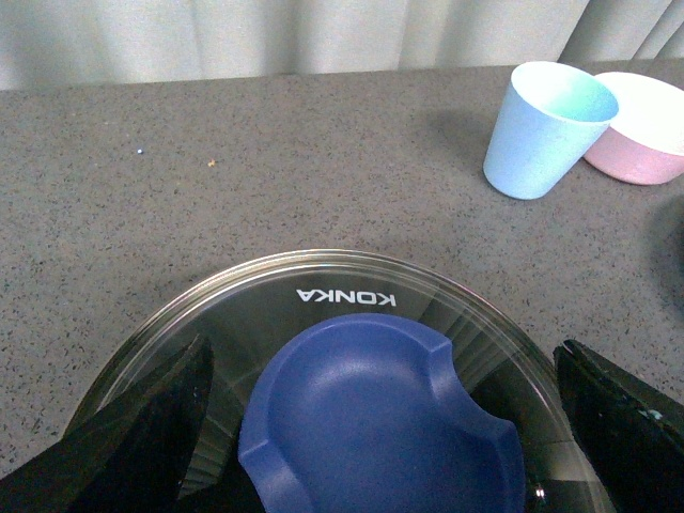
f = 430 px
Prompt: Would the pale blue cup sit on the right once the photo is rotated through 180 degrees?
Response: No.

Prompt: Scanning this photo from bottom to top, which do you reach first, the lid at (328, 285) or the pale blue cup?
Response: The lid.

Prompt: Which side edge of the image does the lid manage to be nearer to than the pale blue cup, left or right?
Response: Left.

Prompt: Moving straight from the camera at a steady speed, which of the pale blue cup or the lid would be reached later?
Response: The pale blue cup.

